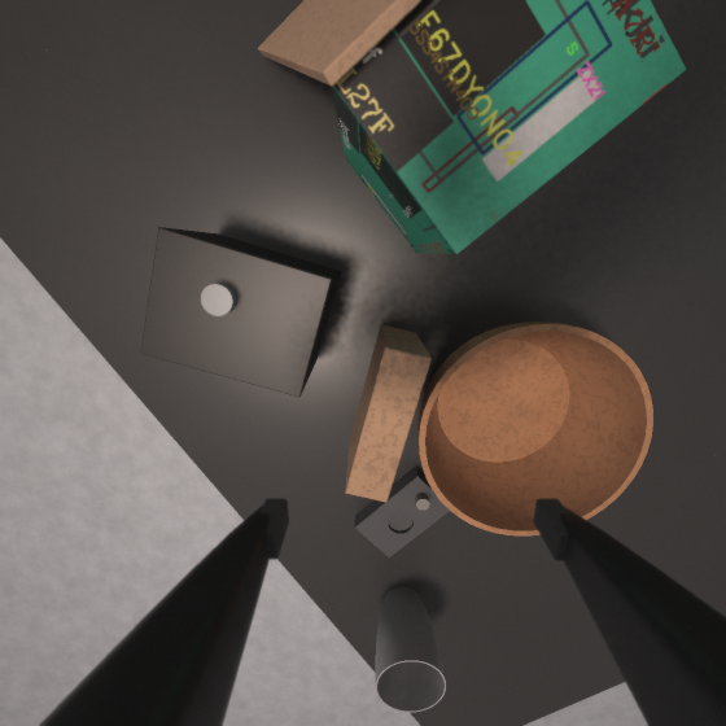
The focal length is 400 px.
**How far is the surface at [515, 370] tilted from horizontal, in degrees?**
0

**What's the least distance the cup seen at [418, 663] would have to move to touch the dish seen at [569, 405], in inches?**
4

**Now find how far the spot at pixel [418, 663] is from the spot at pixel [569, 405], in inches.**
9

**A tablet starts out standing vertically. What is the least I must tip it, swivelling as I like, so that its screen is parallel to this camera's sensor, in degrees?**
74

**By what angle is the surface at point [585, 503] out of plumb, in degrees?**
5

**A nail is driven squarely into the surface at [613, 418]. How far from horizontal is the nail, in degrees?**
16

